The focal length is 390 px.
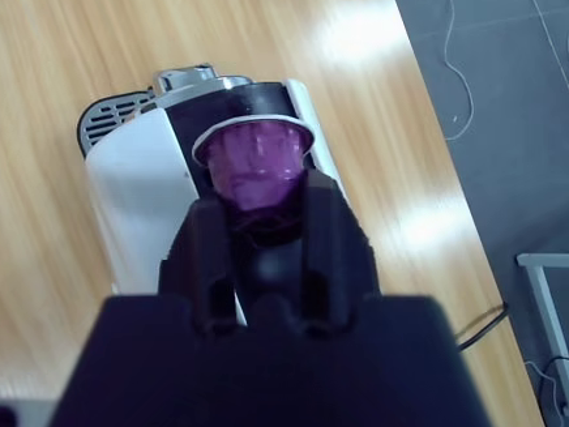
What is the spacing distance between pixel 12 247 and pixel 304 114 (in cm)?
25.6

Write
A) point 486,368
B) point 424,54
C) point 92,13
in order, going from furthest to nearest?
point 424,54 > point 486,368 > point 92,13

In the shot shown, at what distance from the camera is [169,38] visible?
35.2 cm

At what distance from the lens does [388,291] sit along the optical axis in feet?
1.425

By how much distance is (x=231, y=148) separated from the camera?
0.360ft

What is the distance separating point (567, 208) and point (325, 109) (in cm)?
201.5

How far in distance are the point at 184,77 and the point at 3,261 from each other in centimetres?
22.2

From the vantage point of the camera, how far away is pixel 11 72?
29.1 cm

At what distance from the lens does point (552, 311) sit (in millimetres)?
1651

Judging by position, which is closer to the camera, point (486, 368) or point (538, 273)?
point (486, 368)

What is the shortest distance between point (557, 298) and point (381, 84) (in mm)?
1817

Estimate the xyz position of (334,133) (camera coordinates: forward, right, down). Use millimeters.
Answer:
(426, 55, -87)

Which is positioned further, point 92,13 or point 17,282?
point 92,13

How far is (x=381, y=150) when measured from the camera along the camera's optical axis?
453mm

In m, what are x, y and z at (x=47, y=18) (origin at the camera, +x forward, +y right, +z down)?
(0.307, -0.196, -0.161)

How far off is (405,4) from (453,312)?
58.54 inches

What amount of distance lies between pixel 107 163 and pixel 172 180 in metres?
0.028

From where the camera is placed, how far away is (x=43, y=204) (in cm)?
29.3

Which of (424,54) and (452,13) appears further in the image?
(452,13)

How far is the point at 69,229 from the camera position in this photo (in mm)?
300

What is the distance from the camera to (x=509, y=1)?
1920 millimetres

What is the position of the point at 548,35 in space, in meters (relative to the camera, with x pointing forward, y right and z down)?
(2.048, 1.381, -0.929)

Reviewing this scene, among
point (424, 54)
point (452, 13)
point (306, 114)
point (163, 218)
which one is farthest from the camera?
point (452, 13)
